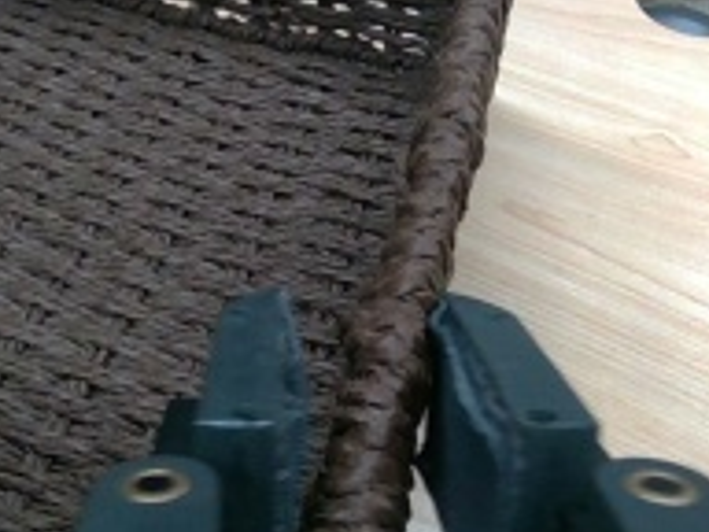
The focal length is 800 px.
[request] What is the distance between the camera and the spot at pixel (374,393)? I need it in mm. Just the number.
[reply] 98
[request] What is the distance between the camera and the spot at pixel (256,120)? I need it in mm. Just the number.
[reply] 277
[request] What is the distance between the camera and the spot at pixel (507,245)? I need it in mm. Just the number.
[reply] 272
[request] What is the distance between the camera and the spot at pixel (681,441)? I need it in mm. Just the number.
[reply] 229
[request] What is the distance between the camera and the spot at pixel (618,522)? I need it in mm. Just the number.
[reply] 67
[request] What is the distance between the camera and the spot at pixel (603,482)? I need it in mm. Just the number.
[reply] 73
